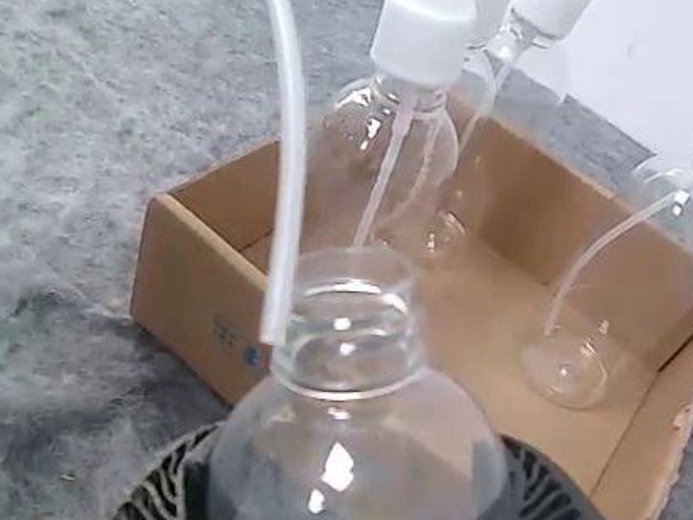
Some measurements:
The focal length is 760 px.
Operator: The cardboard box near (204,293) from the spot at pixel (51,312), distance?
Robot: 6.1 centimeters
Operator: Check if the spot at pixel (586,165) is closer to camera than the cardboard box near (204,293).
Robot: no
Operator: Of the spot at pixel (216,260) and the spot at pixel (58,175), which one is farther from the camera?
Robot: the spot at pixel (58,175)
